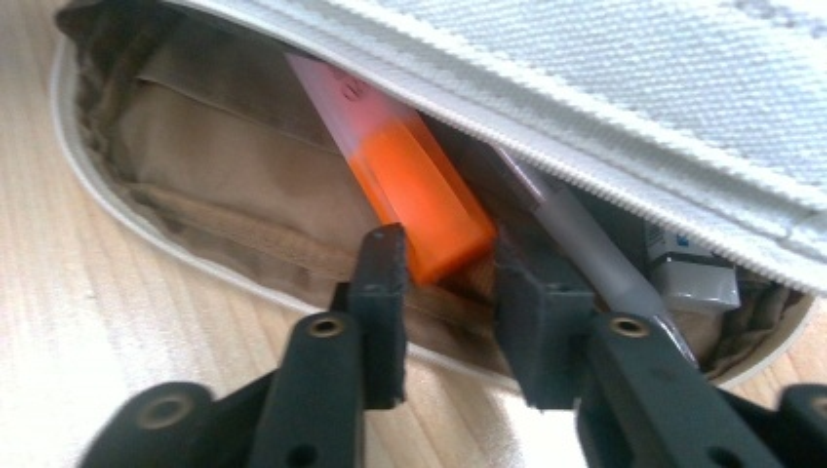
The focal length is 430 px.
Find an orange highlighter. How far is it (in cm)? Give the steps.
Location: (420, 192)
Opposite edges: (353, 175), (429, 131)
Size in pixels = √((429 − 353)² + (175 − 131)²) = 88 px
True size ≈ 2.1 cm
Depth = focal length × true size ÷ size in pixels = 430 × 2.1 ÷ 88 = 10.3 cm
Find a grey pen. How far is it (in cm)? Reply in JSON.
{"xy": [586, 242], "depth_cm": 11.5}
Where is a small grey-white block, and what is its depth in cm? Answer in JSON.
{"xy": [695, 279], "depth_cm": 11.1}
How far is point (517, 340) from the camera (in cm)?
8.2
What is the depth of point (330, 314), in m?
0.071
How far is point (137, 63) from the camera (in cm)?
14.2
